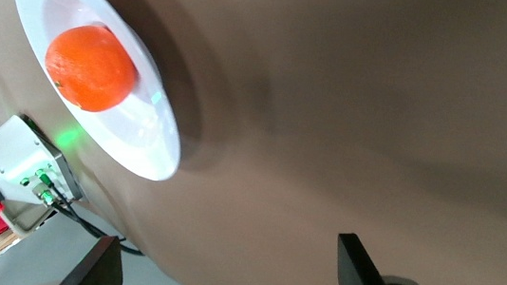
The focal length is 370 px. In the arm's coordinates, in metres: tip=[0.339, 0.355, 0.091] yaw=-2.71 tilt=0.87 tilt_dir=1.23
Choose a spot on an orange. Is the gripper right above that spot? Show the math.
Orange: pixel (91, 66)
Going straight down, the gripper lands at: (334, 127)
Gap right in the image ≈ -0.182 m
Gap up in the image ≈ -0.004 m
Image right, in the arm's axes = (cos(yaw), sin(yaw)) = (cos(-2.71), sin(-2.71)) = (-0.908, -0.418)
Image up, in the arm's axes = (-sin(yaw), cos(yaw)) = (0.418, -0.908)
Move = gap right * image right + gap up * image up = -0.182 * (-0.908, -0.418) + (-0.004) * (0.418, -0.908) = (0.164, 0.080) m
New position = tip + move = (0.339, 0.355) + (0.164, 0.080) = (0.503, 0.435) m
Length of the move = sqrt(0.164^2 + 0.080^2) = 0.182 m
Lined up (within 0.02 m)? 0.182 >= 0.02, so no
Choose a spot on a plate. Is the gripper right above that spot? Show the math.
Plate: pixel (154, 152)
Going straight down, the gripper lands at: (334, 127)
Gap right in the image ≈ -0.153 m
Gap up in the image ≈ -0.095 m
Image right, in the arm's axes = (cos(yaw), sin(yaw)) = (cos(-2.71), sin(-2.71)) = (-0.908, -0.418)
Image up, in the arm's axes = (-sin(yaw), cos(yaw)) = (0.418, -0.908)
Move = gap right * image right + gap up * image up = -0.153 * (-0.908, -0.418) + (-0.095) * (0.418, -0.908) = (0.099, 0.150) m
New position = tip + move = (0.339, 0.355) + (0.099, 0.150) = (0.438, 0.505) m
Length of the move = sqrt(0.099^2 + 0.150^2) = 0.180 m
Lined up (within 0.02 m)? 0.180 >= 0.02, so no
